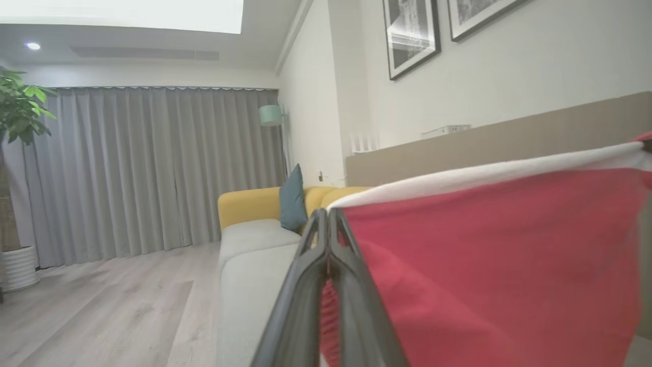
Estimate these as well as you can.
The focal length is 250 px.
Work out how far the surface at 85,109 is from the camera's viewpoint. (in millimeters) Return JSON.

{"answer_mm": 2863}

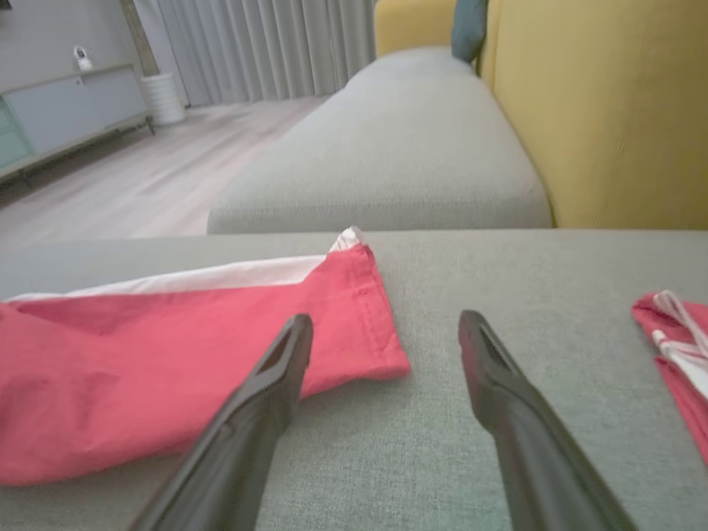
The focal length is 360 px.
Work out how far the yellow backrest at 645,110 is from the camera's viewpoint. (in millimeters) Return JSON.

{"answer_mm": 369}

